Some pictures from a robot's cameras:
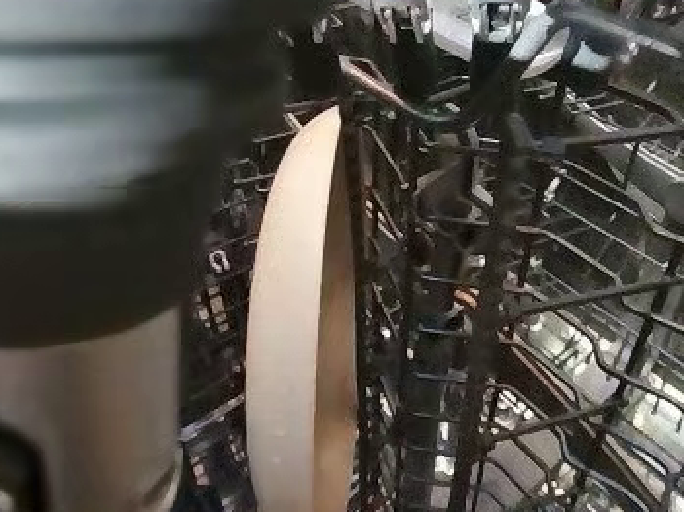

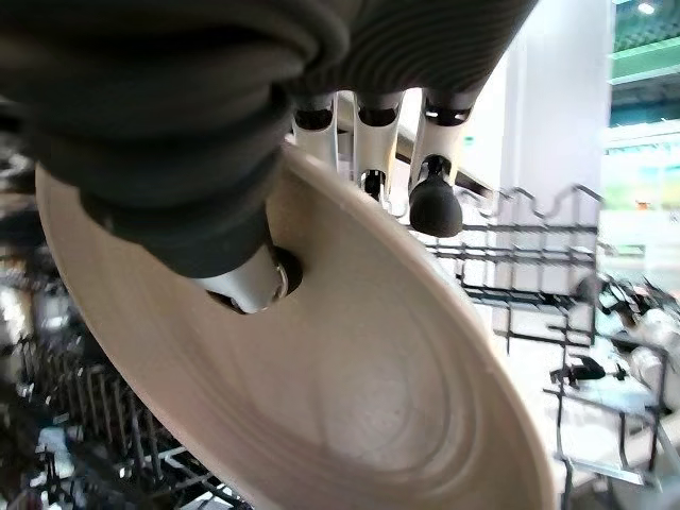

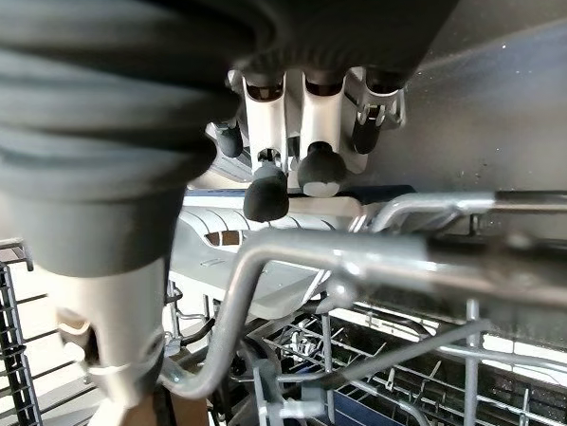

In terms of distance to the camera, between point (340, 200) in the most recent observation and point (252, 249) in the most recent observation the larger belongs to point (340, 200) in the most recent observation.
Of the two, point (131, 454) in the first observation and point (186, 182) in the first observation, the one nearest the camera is point (186, 182) in the first observation.
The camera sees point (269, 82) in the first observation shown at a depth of 62 millimeters.
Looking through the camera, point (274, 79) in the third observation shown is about 124 millimeters away.
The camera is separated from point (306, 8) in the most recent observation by 58 millimeters.
